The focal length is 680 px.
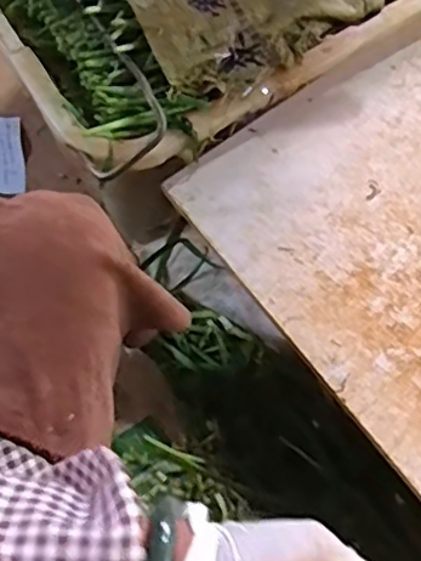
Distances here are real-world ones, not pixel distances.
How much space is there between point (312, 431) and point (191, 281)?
0.706 feet

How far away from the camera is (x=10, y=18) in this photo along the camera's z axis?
0.72m

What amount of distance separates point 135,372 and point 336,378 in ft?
0.76

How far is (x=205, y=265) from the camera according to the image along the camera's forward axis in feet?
2.60

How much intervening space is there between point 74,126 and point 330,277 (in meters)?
0.28

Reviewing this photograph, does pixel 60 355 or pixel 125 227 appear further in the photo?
pixel 125 227

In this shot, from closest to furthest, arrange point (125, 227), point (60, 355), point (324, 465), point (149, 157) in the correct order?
point (60, 355)
point (149, 157)
point (324, 465)
point (125, 227)

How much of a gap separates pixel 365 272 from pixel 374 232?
41 mm

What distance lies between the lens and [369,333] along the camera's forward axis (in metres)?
0.62

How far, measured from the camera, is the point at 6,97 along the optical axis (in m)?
1.05

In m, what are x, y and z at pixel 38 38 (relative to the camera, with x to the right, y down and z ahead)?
(-0.196, -0.276, 0.741)

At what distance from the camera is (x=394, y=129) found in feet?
2.24

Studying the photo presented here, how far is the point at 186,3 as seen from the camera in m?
0.64

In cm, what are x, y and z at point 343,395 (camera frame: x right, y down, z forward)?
(11.3, 9.6, 60.1)

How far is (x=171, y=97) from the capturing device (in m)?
0.62

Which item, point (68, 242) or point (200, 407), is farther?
point (200, 407)

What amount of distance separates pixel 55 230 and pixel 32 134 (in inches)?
24.35

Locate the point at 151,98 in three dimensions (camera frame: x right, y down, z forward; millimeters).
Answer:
(-54, -164, 598)

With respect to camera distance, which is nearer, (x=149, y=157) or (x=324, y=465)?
(x=149, y=157)

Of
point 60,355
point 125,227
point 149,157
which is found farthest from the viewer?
point 125,227

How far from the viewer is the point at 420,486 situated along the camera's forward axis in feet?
1.90

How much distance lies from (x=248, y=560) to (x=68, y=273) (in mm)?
219

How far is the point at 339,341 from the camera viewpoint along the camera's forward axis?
61.6 cm
